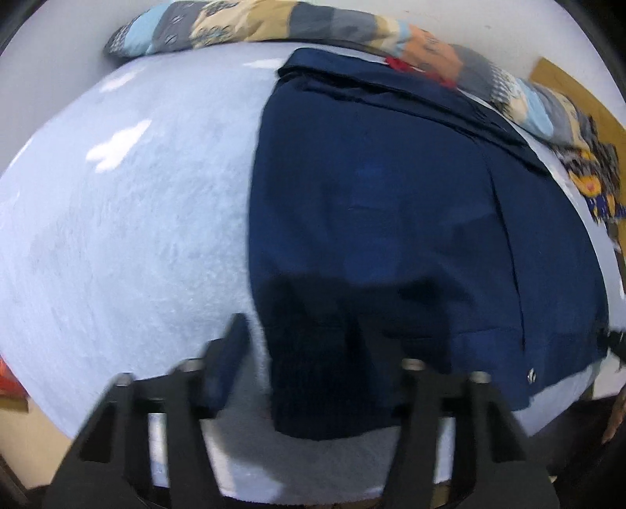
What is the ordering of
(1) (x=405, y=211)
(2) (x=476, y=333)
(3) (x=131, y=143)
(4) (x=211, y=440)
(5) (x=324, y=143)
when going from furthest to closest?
(3) (x=131, y=143), (5) (x=324, y=143), (1) (x=405, y=211), (2) (x=476, y=333), (4) (x=211, y=440)

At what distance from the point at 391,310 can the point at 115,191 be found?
225mm

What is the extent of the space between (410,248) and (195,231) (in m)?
0.130

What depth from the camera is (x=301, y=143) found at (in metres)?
0.163

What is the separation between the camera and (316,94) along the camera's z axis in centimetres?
21.2

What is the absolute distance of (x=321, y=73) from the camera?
248 millimetres

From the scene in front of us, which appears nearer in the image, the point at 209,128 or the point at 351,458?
the point at 351,458

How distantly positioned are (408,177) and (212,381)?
0.567 feet

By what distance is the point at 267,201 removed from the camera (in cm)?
13.5

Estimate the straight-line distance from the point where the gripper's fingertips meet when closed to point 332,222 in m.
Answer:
0.057

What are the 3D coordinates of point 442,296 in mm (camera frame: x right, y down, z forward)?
(78, 23, 116)

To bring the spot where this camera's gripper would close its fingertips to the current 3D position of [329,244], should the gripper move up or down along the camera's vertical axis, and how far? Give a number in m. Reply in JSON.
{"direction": "up", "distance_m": 0.041}

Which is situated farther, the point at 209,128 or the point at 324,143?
the point at 209,128

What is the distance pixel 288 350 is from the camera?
105 millimetres

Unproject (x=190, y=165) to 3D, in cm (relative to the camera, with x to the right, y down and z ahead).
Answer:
(-9.0, -7.3, 17.1)

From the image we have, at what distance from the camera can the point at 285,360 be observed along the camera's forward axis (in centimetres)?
10.3

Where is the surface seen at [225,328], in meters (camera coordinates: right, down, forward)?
(-0.038, 0.037, 0.114)

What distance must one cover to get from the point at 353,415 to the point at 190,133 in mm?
255

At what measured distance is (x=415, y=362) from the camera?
0.232 ft

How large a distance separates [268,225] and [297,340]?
6.2cm

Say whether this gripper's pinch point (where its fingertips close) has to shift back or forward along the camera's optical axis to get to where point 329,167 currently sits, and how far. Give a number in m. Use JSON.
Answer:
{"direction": "forward", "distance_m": 0.024}

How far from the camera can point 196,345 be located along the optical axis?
0.108 m

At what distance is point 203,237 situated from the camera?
0.455ft

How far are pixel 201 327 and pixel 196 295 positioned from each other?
0.018m

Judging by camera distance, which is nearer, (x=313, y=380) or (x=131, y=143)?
(x=313, y=380)

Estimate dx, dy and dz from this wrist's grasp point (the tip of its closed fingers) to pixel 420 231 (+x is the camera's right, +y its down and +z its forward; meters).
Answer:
(0.074, -0.050, 0.006)

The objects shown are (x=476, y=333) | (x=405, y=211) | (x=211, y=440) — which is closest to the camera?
(x=211, y=440)
